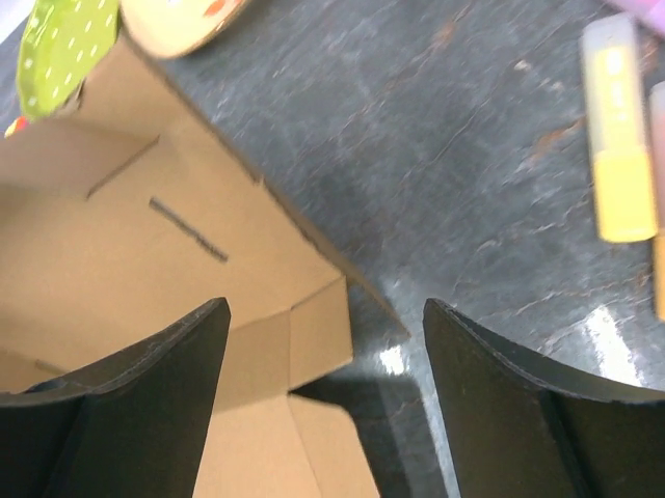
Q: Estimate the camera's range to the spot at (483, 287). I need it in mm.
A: roughly 238 millimeters
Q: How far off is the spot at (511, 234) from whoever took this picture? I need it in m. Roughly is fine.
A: roughly 0.23 meters
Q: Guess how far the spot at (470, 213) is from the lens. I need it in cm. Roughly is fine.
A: roughly 25 centimeters
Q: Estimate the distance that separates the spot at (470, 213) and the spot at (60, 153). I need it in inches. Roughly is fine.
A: roughly 8 inches
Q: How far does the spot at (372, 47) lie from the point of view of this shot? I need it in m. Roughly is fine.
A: roughly 0.29 meters
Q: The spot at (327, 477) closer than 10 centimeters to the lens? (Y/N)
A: N
